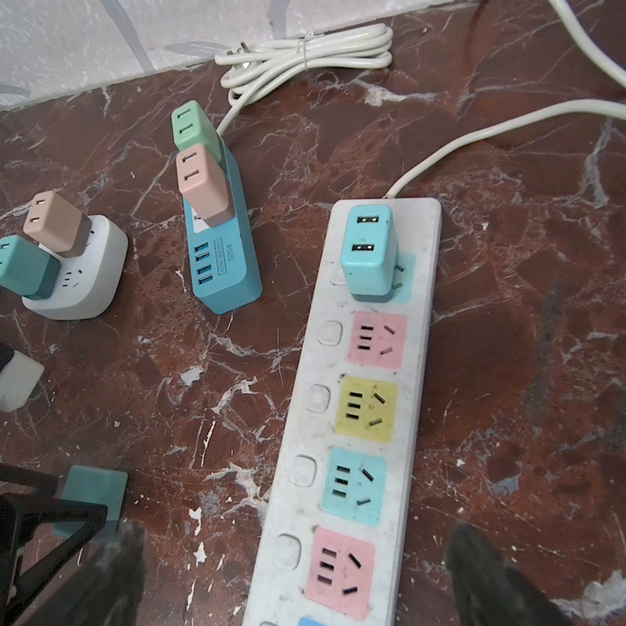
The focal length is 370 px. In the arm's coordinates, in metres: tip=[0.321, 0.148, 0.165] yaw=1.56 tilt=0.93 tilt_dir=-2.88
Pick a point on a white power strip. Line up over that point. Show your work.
White power strip: at (325, 578)
Going straight down, the gripper lands at: (367, 520)
Gap right in the picture: about -0.026 m
Gap up in the picture: about -0.027 m
Picture right, in the arm's axes = (cos(yaw), sin(yaw)) = (cos(1.56), sin(1.56)) = (0.011, 1.000)
Picture up, in the arm's axes = (-sin(yaw), cos(yaw)) = (-1.000, 0.011)
Move = gap right * picture right + gap up * picture up = -0.026 * (0.011, 1.000) + (-0.027) * (-1.000, 0.011) = (0.027, -0.026) m
New position = tip + move = (0.321, 0.148) + (0.027, -0.026) = (0.348, 0.122) m
Length of the move = sqrt(0.027^2 + (-0.026)^2) = 0.037 m
Lined up to begin with (within 0.02 m)? 0.037 >= 0.02, so no
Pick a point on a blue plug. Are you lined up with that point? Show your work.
Blue plug: at (368, 246)
Going straight down, the gripper lands at: (367, 520)
Gap right in the picture: about 0.021 m
Gap up in the picture: about 0.134 m
Picture right, in the arm's axes = (cos(yaw), sin(yaw)) = (cos(1.56), sin(1.56)) = (0.011, 1.000)
Picture up, in the arm's axes = (-sin(yaw), cos(yaw)) = (-1.000, 0.011)
Move = gap right * picture right + gap up * picture up = 0.021 * (0.011, 1.000) + 0.134 * (-1.000, 0.011) = (-0.134, 0.022) m
New position = tip + move = (0.321, 0.148) + (-0.134, 0.022) = (0.187, 0.170) m
Length of the move = sqrt((-0.134)^2 + 0.022^2) = 0.136 m
Lined up (within 0.02 m)? 0.136 >= 0.02, so no
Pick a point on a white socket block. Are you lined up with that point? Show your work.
White socket block: at (88, 276)
Going straight down, the gripper lands at: (367, 520)
Gap right in the picture: about -0.245 m
Gap up in the picture: about 0.195 m
Picture right, in the arm's axes = (cos(yaw), sin(yaw)) = (cos(1.56), sin(1.56)) = (0.011, 1.000)
Picture up, in the arm's axes = (-sin(yaw), cos(yaw)) = (-1.000, 0.011)
Move = gap right * picture right + gap up * picture up = -0.245 * (0.011, 1.000) + 0.195 * (-1.000, 0.011) = (-0.198, -0.243) m
New position = tip + move = (0.321, 0.148) + (-0.198, -0.243) = (0.123, -0.095) m
Length of the move = sqrt((-0.198)^2 + (-0.243)^2) = 0.313 m
Lined up (within 0.02 m)? 0.313 >= 0.02, so no
